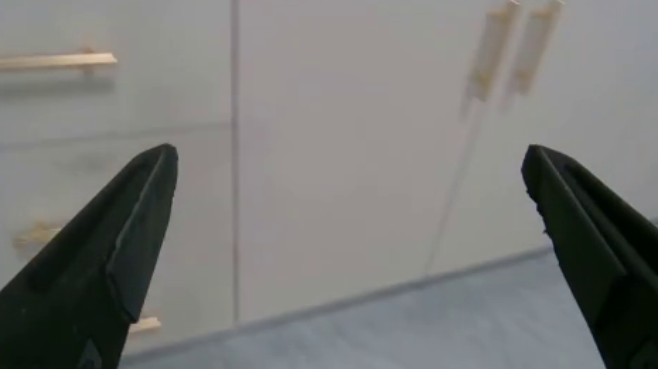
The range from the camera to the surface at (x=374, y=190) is 78 centimeters.
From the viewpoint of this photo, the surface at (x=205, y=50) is 51 centimeters away.
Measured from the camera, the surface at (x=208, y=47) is 51 centimeters away.
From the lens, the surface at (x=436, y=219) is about 91 centimeters away.
